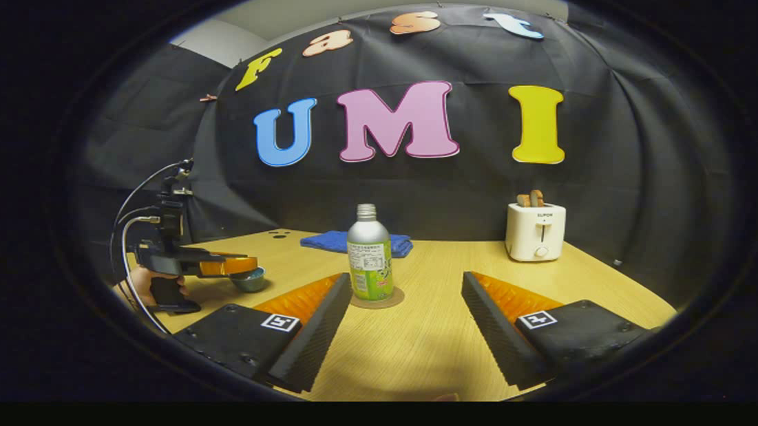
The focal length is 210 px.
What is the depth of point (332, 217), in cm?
72.1
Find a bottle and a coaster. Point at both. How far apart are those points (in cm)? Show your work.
Bottle: pixel (367, 233), depth ≈ 28.4 cm
Coaster: pixel (395, 299), depth ≈ 30.7 cm
Difference in the image plane ≈ 13.2 cm
Depth difference = 30.7 − 28.4 = 2.3 cm
Distance = √(difference in the image plane² + depth difference²) = √(13.2² + 2.3²) = 13.4 cm
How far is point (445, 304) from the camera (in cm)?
28.5
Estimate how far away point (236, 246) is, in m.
0.518
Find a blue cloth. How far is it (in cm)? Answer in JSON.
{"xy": [331, 241], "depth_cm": 59.3}
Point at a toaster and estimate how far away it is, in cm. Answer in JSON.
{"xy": [536, 223], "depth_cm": 38.8}
